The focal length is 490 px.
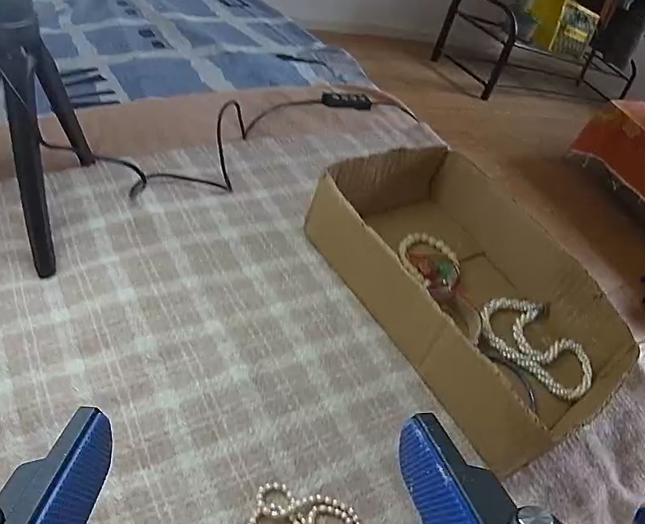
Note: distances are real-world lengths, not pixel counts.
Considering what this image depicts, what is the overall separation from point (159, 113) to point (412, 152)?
26.0 centimetres

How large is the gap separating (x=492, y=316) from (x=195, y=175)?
283 millimetres

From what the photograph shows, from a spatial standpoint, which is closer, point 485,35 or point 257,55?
point 257,55

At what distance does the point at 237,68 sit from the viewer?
64.2 cm

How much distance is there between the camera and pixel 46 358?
0.26 metres

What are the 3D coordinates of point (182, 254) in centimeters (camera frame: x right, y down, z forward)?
(-10.3, -0.6, 35.4)

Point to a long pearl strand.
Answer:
(524, 360)

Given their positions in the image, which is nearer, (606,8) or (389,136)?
(389,136)

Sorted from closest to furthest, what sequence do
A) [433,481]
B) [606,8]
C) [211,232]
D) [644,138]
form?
1. [433,481]
2. [211,232]
3. [644,138]
4. [606,8]

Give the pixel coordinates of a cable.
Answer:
(221, 159)

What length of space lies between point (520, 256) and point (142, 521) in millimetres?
373

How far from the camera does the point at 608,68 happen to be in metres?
2.40

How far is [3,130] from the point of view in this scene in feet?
1.30

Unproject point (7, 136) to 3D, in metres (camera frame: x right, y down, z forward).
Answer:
(-0.297, -0.127, 0.393)

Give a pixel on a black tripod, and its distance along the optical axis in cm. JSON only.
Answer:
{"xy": [25, 105], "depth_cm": 26.5}

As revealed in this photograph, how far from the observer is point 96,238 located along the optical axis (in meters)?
0.34

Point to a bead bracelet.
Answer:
(433, 257)

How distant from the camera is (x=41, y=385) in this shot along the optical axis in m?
0.25

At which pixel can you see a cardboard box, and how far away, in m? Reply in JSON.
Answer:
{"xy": [377, 257], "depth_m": 0.333}

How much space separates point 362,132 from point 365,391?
0.33 m

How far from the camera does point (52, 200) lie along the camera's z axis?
354 mm

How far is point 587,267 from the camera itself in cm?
117.1
